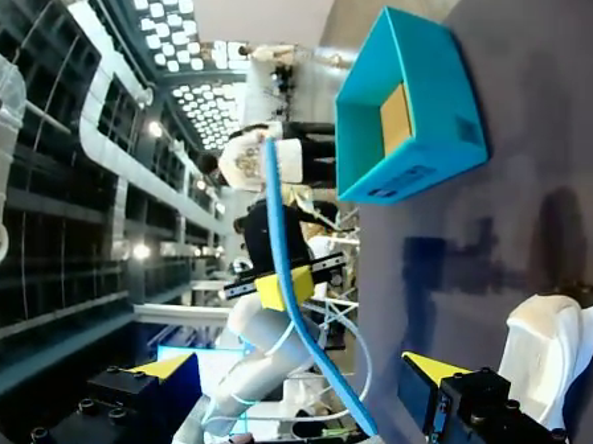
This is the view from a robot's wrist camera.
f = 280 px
How far away does the point at column 207, row 197 sit from the point where this was shot? (in metres) Round it.

7.4m

Give me the range from the camera to the point at column 454, row 212. (in metres) Round it.

0.4m

Determine whether the point at column 508, row 274 or the point at column 135, row 167 is closer to the camera.

The point at column 508, row 274

From where the camera sits, does the point at column 260, row 25 lie nearer than the point at column 244, row 106? Write 1 for yes and 0 for no.

1

If I'm looking through this camera, how far away is the point at column 501, row 373? (in metres) Round it.

0.2m

Next, the distance between the point at column 135, row 167 and the point at column 244, row 106. (in metres) Round it.

3.1m

